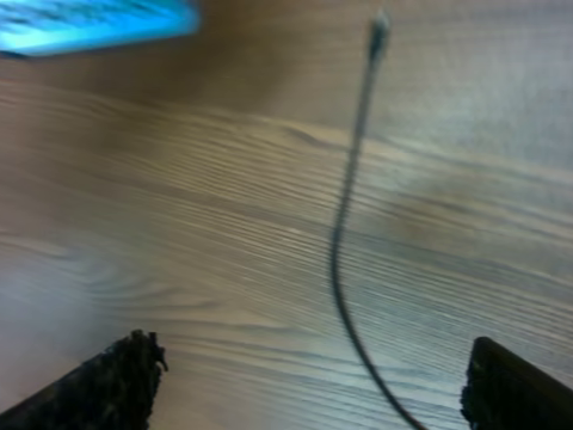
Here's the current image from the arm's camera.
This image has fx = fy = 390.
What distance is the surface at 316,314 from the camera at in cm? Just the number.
30.7
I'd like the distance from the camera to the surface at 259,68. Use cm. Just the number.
30.4
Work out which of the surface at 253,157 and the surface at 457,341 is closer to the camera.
surface at 457,341
